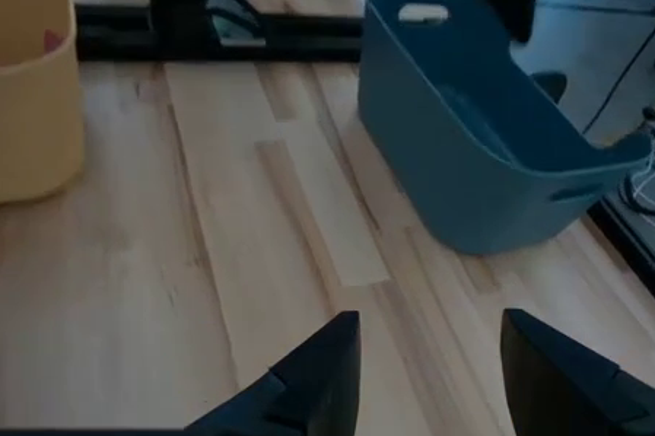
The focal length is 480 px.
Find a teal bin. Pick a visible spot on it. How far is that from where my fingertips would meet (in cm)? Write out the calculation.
Where the fingertips would meet: pixel (421, 327), depth ≈ 10.9 cm
Teal bin: pixel (502, 172), depth ≈ 33.2 cm
Forward = object depth − fingertip depth = 33.2 − 10.9 = 22.3 cm
Right of the fingertips ≈ 7.8 cm
Down from the fingertips ≈ -7.0 cm
Straight-line distance = √(forward² + right² + down²) = √(22.3² + 7.8² + (-7.0)²) = 24.6 cm
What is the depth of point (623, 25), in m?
3.390
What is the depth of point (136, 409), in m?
0.281
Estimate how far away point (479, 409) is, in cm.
33.6
